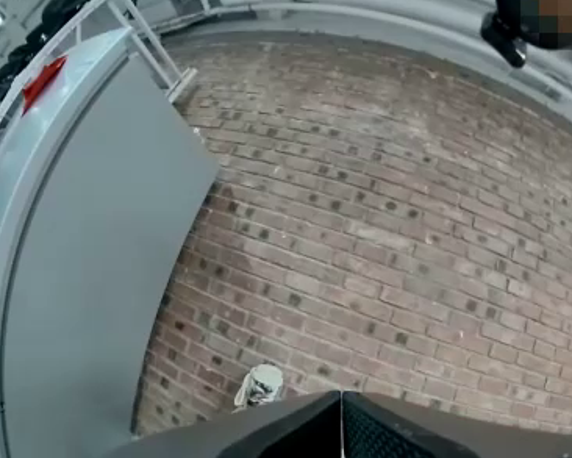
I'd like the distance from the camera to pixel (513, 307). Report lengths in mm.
Around 522 millimetres.
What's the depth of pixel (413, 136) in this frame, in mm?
Pixel (413, 136) sits about 824 millimetres away.
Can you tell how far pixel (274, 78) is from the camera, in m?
Roughly 1.099 metres.
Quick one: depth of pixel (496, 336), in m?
About 0.508 metres.
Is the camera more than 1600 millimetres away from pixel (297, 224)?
no
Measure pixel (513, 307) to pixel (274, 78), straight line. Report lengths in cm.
Close to 137.9 centimetres.
